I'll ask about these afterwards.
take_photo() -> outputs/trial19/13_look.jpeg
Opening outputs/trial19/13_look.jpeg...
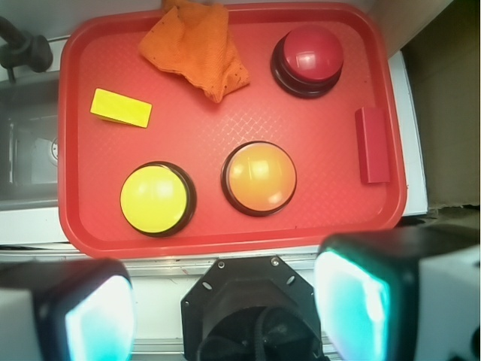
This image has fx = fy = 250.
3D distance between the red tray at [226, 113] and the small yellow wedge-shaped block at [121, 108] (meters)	0.124
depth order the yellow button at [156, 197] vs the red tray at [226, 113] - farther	red tray
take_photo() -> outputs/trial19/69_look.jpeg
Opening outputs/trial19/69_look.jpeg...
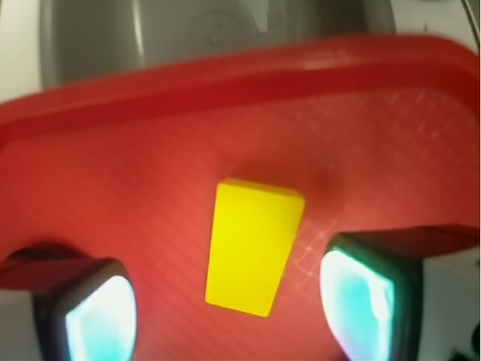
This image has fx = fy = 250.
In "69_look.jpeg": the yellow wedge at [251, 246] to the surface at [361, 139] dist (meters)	0.064
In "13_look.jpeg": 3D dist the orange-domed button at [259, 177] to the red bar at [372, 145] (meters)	0.146
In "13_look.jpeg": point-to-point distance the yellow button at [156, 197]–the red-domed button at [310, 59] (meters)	0.229
